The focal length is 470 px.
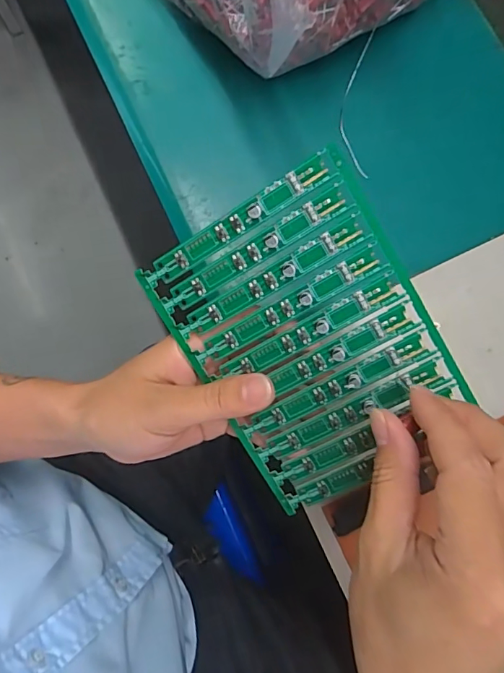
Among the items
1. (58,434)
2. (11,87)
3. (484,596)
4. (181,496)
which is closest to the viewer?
(484,596)

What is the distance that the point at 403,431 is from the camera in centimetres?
22.0

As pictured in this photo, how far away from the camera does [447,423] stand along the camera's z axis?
200 millimetres

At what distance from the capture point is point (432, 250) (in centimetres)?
35.3

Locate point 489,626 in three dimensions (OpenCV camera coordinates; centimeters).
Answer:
(8.1, 9.8, 16.2)

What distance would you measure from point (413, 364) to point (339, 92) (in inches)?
9.47

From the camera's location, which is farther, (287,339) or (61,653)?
(61,653)

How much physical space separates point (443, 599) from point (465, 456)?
0.05m

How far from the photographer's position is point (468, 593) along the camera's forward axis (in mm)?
166

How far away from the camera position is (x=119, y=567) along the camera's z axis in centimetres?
37.5

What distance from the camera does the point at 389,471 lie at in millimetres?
217

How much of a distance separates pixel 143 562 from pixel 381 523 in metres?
0.26

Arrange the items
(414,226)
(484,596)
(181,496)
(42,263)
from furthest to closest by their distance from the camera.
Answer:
(42,263) → (181,496) → (414,226) → (484,596)

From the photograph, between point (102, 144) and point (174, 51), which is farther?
point (102, 144)

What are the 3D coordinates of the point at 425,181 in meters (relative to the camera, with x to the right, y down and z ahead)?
(0.132, -0.119, 0.364)

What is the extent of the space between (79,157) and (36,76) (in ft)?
0.87

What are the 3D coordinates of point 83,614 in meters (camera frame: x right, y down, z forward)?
(-0.116, 0.191, 0.318)

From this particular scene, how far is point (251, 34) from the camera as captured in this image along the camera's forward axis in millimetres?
331

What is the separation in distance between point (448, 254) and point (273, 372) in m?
0.18

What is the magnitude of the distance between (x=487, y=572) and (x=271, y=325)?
0.463ft

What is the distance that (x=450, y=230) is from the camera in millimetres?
356

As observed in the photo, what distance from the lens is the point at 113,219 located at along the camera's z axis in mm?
1140

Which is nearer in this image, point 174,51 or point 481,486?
point 481,486
